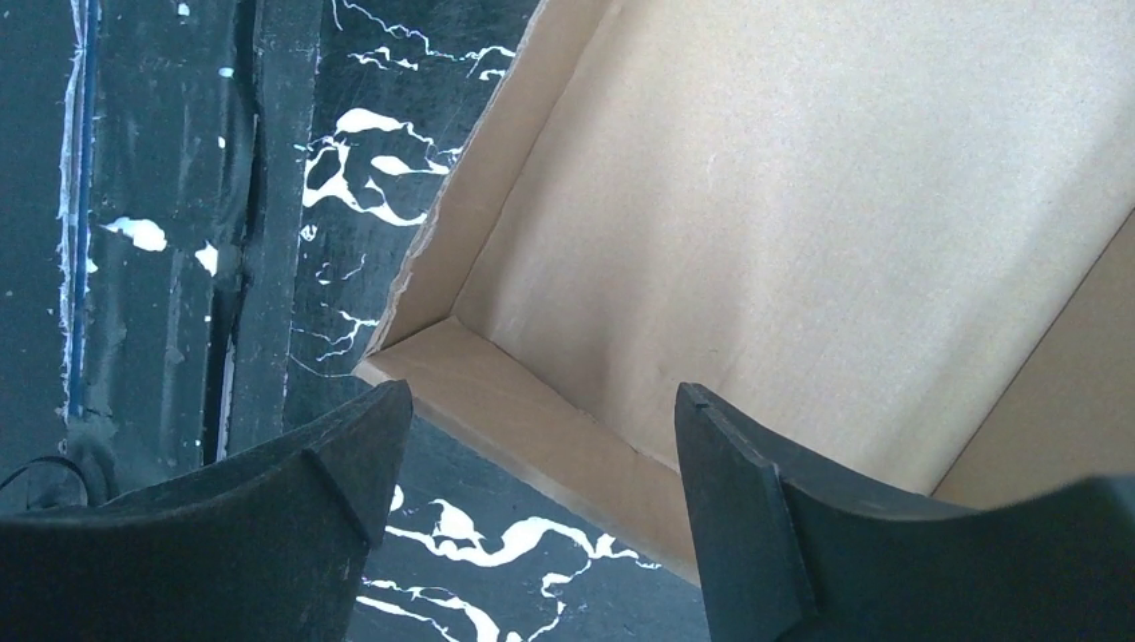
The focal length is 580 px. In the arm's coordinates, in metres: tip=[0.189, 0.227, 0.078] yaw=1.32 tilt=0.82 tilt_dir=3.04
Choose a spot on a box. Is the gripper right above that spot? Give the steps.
Box: at (786, 201)
Spot straight below the gripper: (571, 364)
Offset right in the image ≈ 0.073 m
Offset up in the image ≈ 0.057 m
Image right, in the arm's axes = (cos(yaw), sin(yaw)) = (cos(1.32), sin(1.32)) = (0.248, 0.969)
Image up, in the arm's axes = (-sin(yaw), cos(yaw)) = (-0.969, 0.248)
Move = offset right × image right + offset up × image up = 0.073 × (0.248, 0.969) + 0.057 × (-0.969, 0.248) = (-0.037, 0.085) m
Target = tip + move = (0.189, 0.227) + (-0.037, 0.085) = (0.152, 0.312) m
Length of the move = √((-0.037)² + 0.085²) = 0.093 m
Lined up (within 0.02 m)? 0.093 ≥ 0.02, so no
